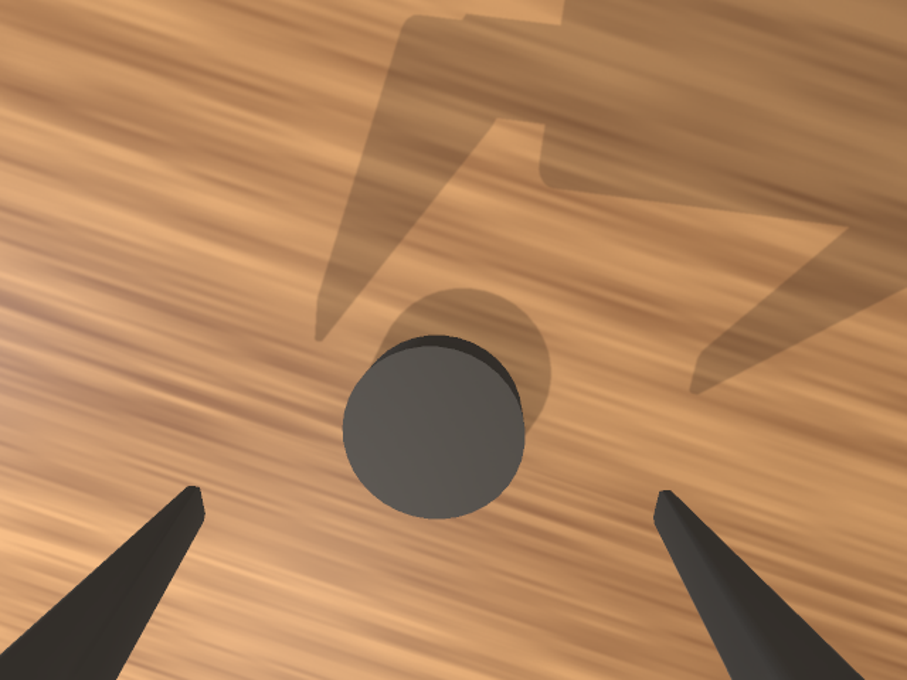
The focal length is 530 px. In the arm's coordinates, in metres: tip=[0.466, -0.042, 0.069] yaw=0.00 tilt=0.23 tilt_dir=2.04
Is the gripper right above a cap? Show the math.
Cap: at (435, 428)
Going straight down, the gripper lands at: (440, 466)
Gap right in the image ≈ -0.002 m
Gap up in the image ≈ 0.011 m
Image right, in the arm's axes = (cos(yaw), sin(yaw)) = (cos(0.00), sin(0.00)) = (1.000, 0.000)
Image up, in the arm's axes = (-sin(yaw), cos(yaw)) = (0.000, 1.000)
Move = gap right × image right + gap up × image up = -0.002 × (1.000, 0.000) + 0.011 × (0.000, 1.000) = (-0.002, 0.011) m
Goal = tip + move = (0.466, -0.042) + (-0.002, 0.011) = (0.464, -0.031) m
Length of the move = √((-0.002)² + 0.011²) = 0.011 m
Lined up (within 0.02 m)? 0.011 < 0.02, so yes
